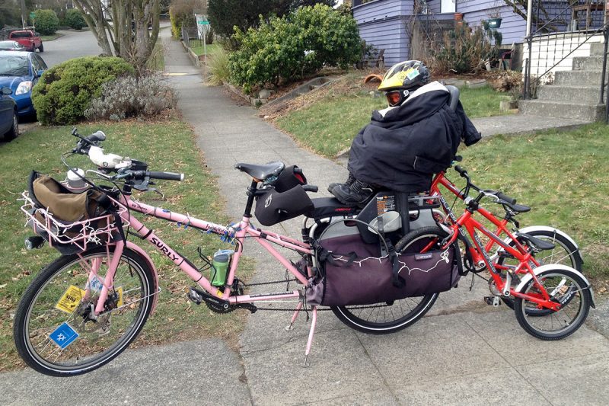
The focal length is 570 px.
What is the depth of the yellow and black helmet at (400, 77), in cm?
368.9
